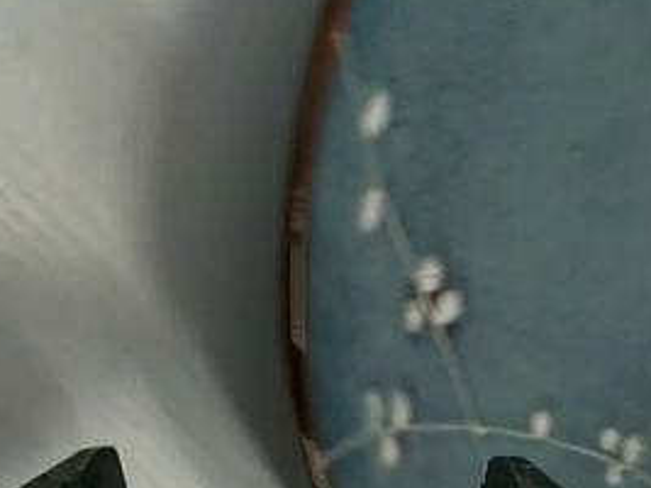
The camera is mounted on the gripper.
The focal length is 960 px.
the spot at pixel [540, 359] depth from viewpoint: 22.3 centimeters
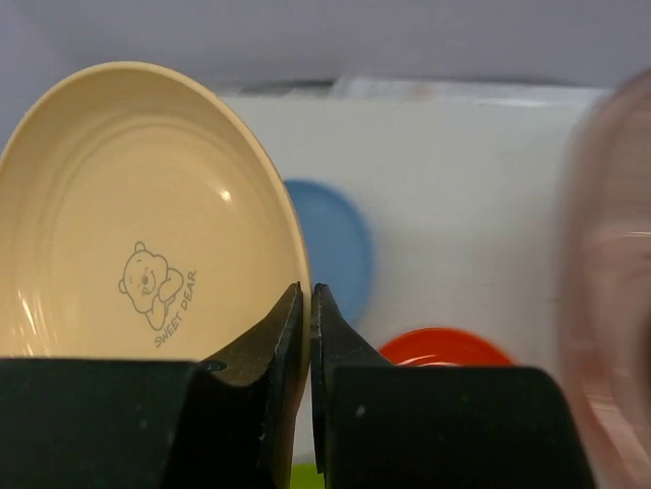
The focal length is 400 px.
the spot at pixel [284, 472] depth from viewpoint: 8.0 centimeters
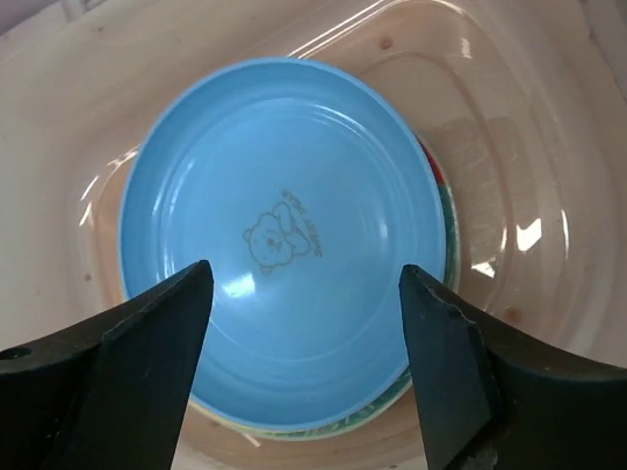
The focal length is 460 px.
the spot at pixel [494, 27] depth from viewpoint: 26.4 centimeters
